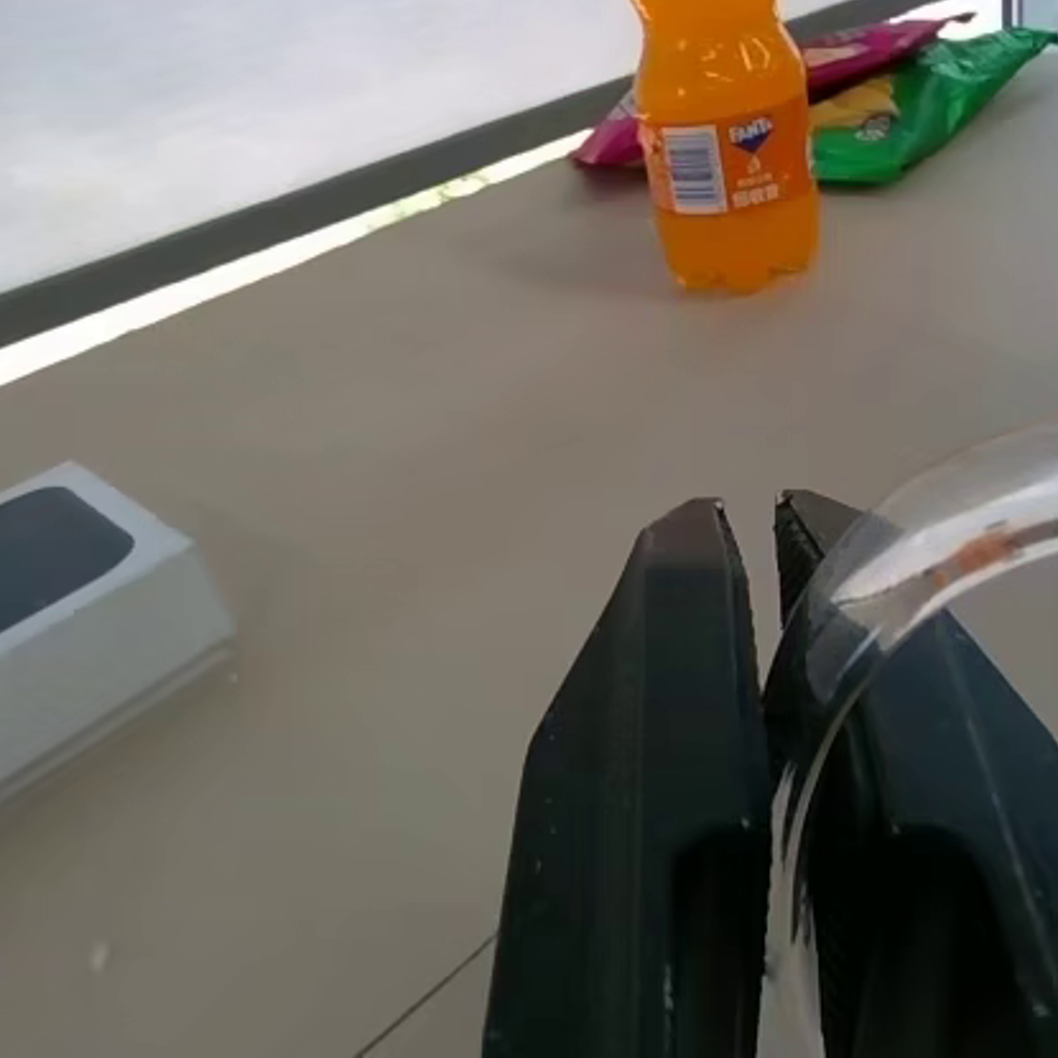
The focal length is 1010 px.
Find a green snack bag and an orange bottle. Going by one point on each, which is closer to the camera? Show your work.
Green snack bag: pixel (875, 128), depth: about 48.1 cm
Orange bottle: pixel (722, 100), depth: about 35.8 cm
Compare the depths: 35.8 < 48.1
Answer: orange bottle
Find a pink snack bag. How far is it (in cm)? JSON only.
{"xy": [840, 57], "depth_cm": 52.7}
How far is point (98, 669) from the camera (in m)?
0.229
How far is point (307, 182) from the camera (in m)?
0.679
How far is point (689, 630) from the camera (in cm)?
7.2
